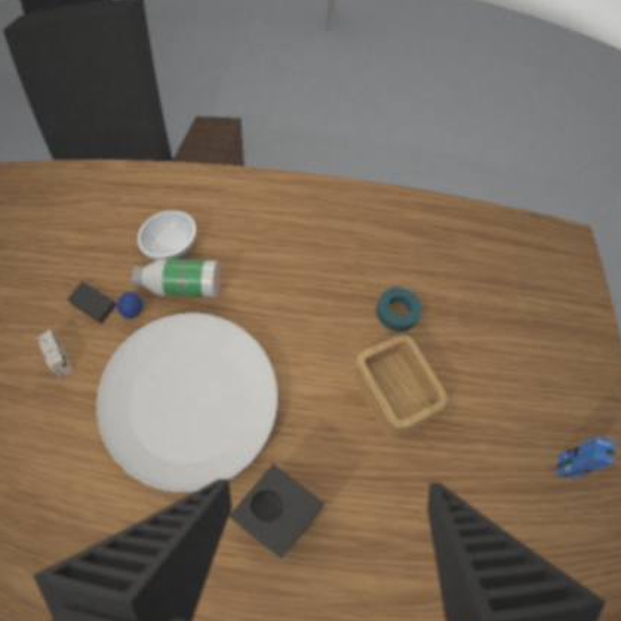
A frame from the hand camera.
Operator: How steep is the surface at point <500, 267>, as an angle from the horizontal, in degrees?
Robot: 0
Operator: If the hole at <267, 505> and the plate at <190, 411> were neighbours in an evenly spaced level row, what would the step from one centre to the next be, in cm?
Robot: 16.7
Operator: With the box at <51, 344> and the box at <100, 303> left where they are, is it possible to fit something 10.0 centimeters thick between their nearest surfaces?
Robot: No
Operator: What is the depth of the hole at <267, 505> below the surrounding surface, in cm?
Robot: 2.0
